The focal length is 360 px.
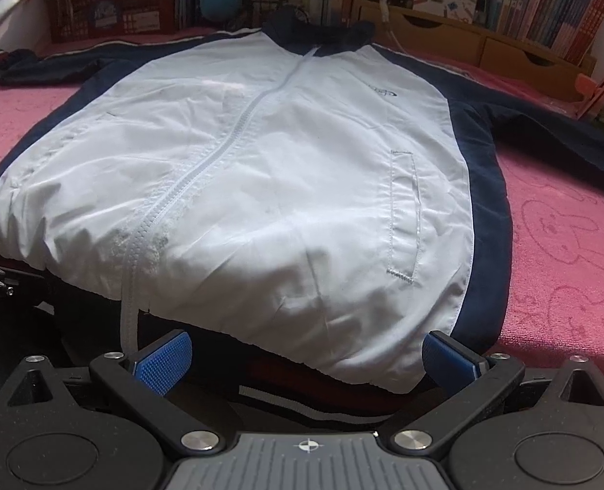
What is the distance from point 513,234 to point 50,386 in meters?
0.287

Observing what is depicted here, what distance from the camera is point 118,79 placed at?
0.379m

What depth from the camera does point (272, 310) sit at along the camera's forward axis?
0.188m

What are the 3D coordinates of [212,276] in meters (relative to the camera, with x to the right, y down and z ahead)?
(-0.047, 0.017, 0.188)

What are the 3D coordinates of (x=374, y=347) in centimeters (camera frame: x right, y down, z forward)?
(3.8, 5.4, 18.4)

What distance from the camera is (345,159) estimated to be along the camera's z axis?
10.76 inches

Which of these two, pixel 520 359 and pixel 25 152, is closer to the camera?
pixel 520 359

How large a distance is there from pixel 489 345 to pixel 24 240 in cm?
30.9

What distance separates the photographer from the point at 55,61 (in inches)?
17.99

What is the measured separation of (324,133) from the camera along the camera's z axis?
296 mm

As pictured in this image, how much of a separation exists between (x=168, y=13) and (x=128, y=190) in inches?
23.42

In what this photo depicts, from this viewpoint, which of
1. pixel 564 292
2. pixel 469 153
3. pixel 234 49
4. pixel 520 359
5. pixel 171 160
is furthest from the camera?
pixel 234 49

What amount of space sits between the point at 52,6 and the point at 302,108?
0.791 meters

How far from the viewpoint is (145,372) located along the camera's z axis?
0.092 meters

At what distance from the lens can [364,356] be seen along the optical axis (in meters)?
0.184

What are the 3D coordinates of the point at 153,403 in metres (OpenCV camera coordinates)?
(-0.031, 0.033, 0.066)

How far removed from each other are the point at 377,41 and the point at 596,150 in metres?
0.422

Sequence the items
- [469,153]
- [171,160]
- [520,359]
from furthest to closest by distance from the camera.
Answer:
[469,153], [171,160], [520,359]

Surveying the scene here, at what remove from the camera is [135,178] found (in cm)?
23.2

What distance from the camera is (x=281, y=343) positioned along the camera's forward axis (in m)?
0.192

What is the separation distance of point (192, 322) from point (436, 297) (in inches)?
5.40

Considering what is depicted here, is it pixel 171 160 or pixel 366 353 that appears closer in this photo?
pixel 366 353

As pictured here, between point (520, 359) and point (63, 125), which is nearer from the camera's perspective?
point (520, 359)
